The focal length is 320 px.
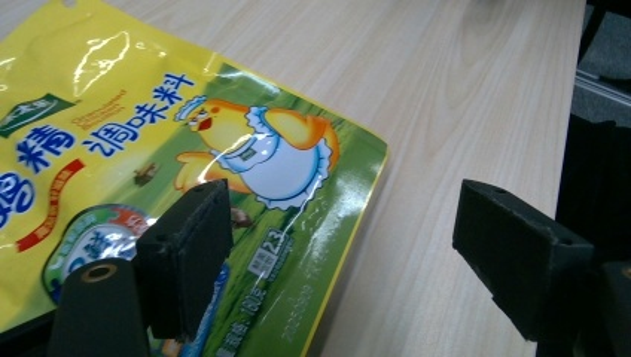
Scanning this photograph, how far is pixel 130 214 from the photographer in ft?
0.404

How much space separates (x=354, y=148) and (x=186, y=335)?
0.111m

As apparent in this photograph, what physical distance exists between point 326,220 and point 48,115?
0.456 feet

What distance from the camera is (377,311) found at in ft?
0.447

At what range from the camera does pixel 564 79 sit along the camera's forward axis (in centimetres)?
21.5

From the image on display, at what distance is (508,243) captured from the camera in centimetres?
7.6

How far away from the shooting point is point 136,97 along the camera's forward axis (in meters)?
0.161

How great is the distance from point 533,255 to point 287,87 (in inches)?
6.14

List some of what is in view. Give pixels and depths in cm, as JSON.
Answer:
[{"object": "pouch", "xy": [185, 149], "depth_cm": 14.0}]

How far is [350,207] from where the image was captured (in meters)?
0.141

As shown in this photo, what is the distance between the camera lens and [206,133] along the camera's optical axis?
146 millimetres

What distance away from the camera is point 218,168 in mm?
136

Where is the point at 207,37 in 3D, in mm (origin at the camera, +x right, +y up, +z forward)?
(-70, 91, 207)

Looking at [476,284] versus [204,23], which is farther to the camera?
[204,23]

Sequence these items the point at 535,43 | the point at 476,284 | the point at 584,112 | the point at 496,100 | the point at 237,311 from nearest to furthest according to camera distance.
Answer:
the point at 237,311 < the point at 476,284 < the point at 496,100 < the point at 535,43 < the point at 584,112

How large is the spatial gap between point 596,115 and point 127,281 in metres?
1.409

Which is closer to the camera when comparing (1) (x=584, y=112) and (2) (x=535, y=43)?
(2) (x=535, y=43)

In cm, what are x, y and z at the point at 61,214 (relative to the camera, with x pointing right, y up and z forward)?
(-9.9, -1.4, 12.5)
